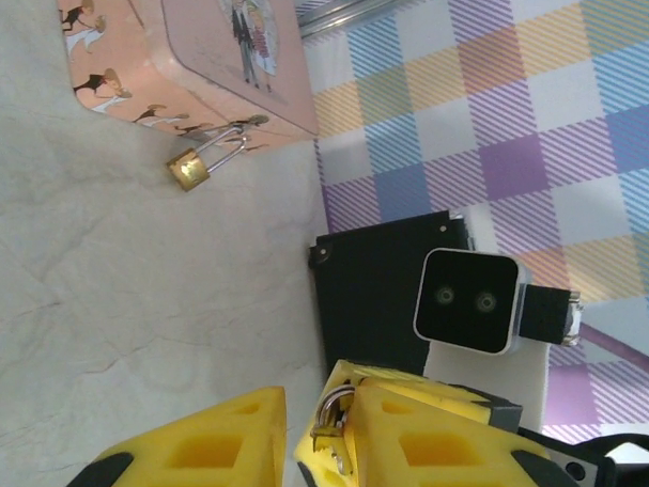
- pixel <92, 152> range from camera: 11.2 inches.
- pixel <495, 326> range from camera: 6.9 inches.
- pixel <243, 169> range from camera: 18.6 inches.
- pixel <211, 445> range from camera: 2.7 inches.
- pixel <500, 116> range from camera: 26.1 inches.
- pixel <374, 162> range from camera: 29.0 inches.
